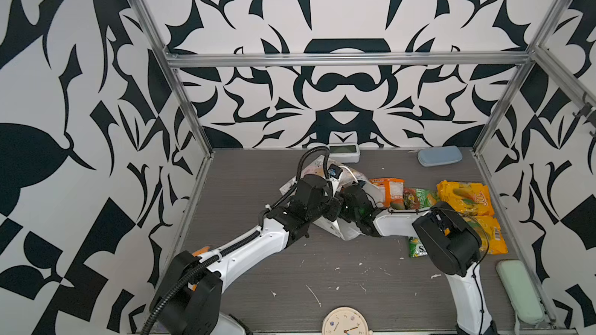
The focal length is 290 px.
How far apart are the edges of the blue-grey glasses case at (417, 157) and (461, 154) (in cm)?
18.6
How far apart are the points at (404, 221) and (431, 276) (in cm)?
34.4
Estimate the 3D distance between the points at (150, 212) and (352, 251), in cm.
65.6
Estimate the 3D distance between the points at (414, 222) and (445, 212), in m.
0.070
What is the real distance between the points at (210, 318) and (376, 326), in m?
0.498
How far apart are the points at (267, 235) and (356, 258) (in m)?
0.446
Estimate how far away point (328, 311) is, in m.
0.786
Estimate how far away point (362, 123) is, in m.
1.184
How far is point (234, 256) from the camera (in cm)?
48.9
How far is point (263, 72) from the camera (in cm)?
100.3
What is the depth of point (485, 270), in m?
0.891
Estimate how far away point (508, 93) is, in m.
1.041
